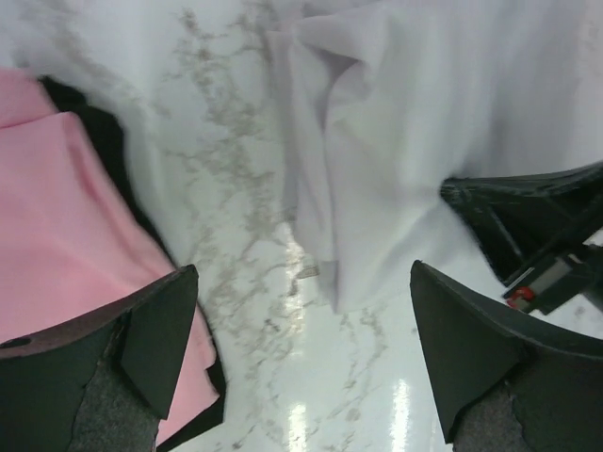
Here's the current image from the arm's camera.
* **distance pixel (415,32) to pixel (248,225) (mm):** 159
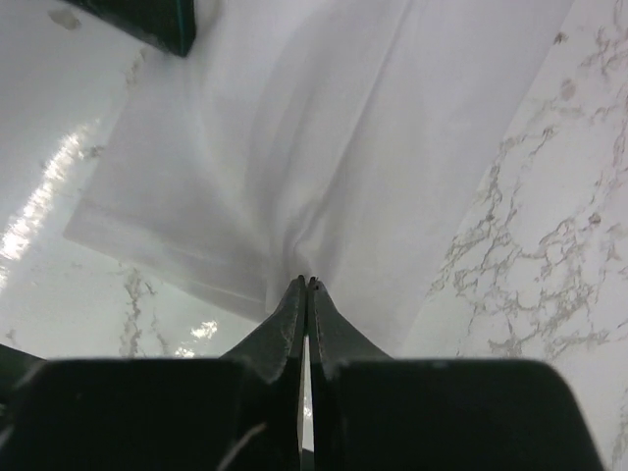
* **distance pixel (335,268) to pixel (543,322) (mm):** 171
